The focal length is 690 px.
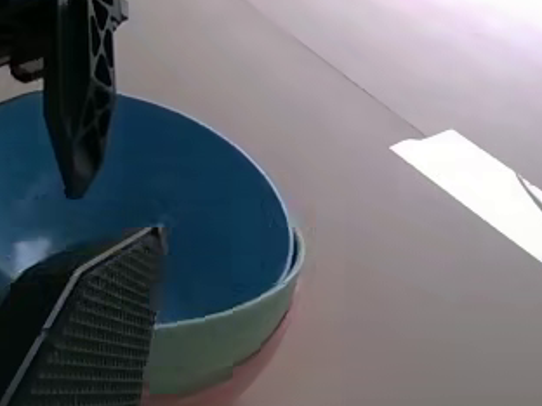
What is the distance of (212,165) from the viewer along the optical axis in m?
0.292

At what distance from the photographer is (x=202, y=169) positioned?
0.965 ft

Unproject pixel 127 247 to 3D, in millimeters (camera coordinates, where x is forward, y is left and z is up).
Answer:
(93, 19, -6)

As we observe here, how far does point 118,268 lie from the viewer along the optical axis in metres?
0.088

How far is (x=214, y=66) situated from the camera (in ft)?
1.749

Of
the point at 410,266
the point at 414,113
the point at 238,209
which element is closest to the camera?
the point at 238,209

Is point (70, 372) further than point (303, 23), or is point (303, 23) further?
point (303, 23)

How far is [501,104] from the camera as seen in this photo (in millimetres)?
514

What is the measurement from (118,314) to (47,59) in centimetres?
17.3

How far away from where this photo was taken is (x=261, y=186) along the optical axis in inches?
11.05

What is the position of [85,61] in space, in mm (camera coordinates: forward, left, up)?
(239, 63, 49)

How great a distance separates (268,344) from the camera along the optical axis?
0.251 metres

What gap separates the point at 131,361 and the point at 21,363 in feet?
0.084

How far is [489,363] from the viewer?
0.323 m

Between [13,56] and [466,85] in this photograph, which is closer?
[13,56]

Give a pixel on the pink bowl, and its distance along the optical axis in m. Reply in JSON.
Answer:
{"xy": [214, 403], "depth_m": 0.252}

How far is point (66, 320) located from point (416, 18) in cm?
61.5

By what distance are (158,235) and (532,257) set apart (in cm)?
32.6

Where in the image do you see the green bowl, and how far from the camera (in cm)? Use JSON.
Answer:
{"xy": [224, 337], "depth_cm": 22.6}
